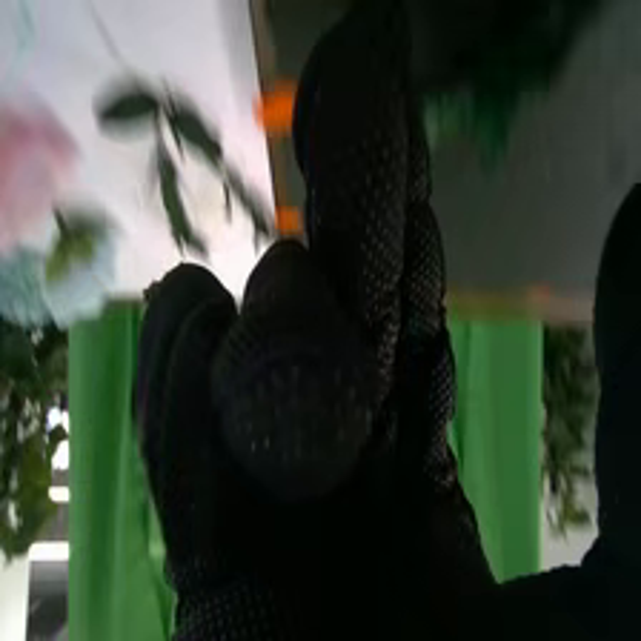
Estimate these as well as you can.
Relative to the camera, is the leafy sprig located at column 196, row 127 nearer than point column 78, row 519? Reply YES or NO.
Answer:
YES
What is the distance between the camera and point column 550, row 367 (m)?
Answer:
Roughly 2.51 metres from the viewpoint.
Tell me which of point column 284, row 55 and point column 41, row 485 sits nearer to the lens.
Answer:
Point column 284, row 55 is nearer.
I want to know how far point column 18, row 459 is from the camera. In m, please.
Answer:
Estimated at 2.34 metres.
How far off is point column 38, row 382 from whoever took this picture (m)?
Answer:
Maybe 2.34 metres.
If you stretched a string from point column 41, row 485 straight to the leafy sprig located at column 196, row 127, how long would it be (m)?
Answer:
My estimate is 3.29 metres.
